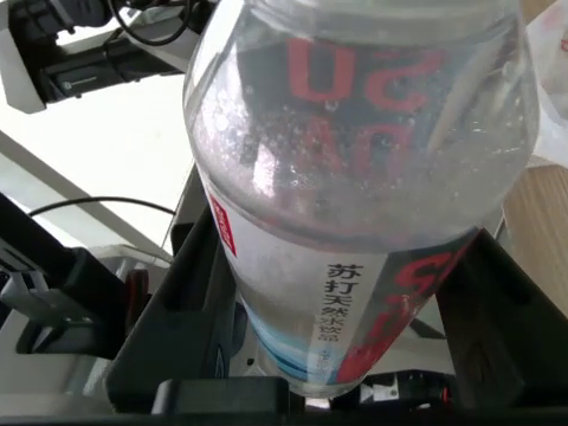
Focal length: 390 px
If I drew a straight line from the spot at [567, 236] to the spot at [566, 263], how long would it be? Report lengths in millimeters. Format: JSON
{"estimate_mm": 30}
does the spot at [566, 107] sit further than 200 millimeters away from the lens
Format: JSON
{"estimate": true}
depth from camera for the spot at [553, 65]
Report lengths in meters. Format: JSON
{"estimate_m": 0.411}
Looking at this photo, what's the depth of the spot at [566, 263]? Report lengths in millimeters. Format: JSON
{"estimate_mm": 339}
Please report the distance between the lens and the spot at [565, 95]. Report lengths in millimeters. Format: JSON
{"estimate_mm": 408}
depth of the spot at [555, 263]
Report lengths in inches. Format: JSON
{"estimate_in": 13.6}
